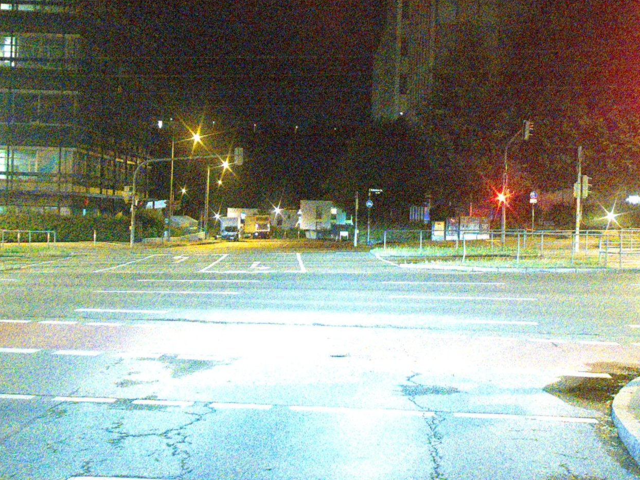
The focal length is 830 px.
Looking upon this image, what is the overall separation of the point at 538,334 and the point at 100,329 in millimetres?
6192

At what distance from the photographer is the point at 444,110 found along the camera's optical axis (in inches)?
2476

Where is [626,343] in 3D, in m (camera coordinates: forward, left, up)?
(11.22, -4.18, -1.35)

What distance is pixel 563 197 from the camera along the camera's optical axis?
6187 cm

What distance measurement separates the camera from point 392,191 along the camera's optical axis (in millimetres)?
57864

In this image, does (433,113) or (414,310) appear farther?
(433,113)

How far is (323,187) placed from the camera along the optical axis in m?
79.1

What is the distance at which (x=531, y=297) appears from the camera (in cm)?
1681

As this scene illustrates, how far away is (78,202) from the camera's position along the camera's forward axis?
60.9 m

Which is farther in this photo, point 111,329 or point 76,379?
point 111,329

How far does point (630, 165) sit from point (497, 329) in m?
41.6

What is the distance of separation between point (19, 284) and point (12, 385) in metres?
13.1

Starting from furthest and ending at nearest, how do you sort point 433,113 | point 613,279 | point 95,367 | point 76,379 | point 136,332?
point 433,113 → point 613,279 → point 136,332 → point 95,367 → point 76,379

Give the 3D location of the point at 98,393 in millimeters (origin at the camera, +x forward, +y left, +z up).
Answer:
(7397, 1937, -1280)

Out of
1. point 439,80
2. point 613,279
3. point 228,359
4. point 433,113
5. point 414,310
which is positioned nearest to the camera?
point 228,359

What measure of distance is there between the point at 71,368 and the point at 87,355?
27.6 inches

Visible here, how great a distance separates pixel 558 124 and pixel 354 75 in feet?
87.0

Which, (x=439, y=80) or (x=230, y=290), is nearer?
(x=230, y=290)

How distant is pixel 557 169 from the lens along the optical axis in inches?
2081

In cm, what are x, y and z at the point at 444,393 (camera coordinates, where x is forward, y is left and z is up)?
(767, -115, -135)

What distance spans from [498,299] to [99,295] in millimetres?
7884

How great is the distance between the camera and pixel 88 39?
201ft

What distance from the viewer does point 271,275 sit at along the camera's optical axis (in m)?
22.4
